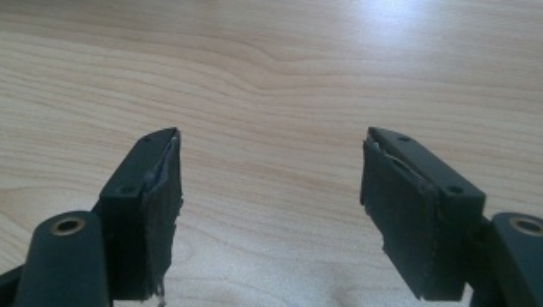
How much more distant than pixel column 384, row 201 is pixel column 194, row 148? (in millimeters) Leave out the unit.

82

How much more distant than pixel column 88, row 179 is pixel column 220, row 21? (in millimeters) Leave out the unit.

74

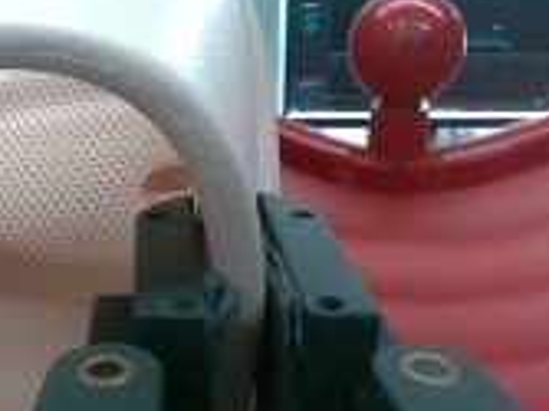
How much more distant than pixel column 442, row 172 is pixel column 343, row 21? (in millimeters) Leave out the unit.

1244

